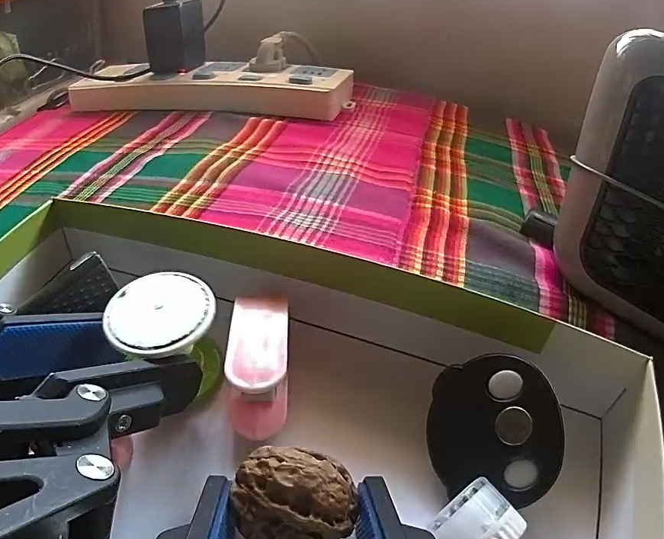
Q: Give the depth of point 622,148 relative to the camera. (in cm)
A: 15.9 cm
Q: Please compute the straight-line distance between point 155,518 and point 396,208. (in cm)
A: 19.2 cm
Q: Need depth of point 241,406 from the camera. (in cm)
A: 13.0 cm
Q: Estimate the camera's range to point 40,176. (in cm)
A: 27.5 cm
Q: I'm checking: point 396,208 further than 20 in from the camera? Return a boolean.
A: false
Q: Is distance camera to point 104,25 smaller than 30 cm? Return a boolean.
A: false
